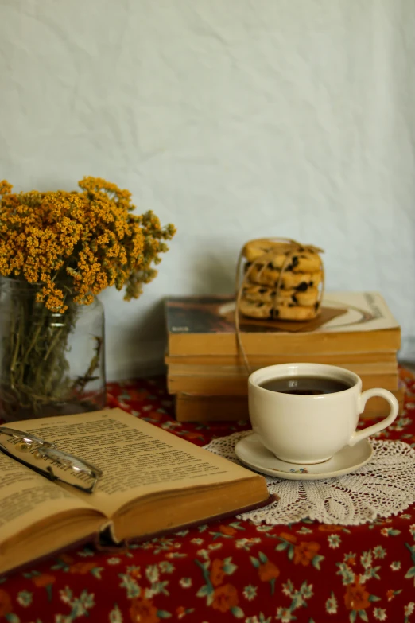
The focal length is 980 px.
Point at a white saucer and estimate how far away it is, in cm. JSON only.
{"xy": [301, 471], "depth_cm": 72.6}
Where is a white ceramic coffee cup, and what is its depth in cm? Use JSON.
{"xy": [312, 413], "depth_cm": 71.2}
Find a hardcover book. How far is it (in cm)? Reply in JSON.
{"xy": [280, 336], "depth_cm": 84.5}
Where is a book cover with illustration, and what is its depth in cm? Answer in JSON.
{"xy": [326, 322], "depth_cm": 87.6}
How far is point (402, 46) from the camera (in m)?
0.998
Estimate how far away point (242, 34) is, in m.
0.951
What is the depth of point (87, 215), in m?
0.780
